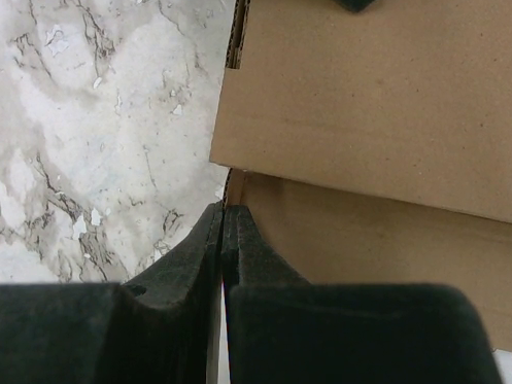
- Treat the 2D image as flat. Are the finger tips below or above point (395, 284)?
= above
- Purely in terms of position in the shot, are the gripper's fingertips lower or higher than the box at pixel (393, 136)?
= lower
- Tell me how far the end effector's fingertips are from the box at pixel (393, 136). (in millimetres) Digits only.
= 64
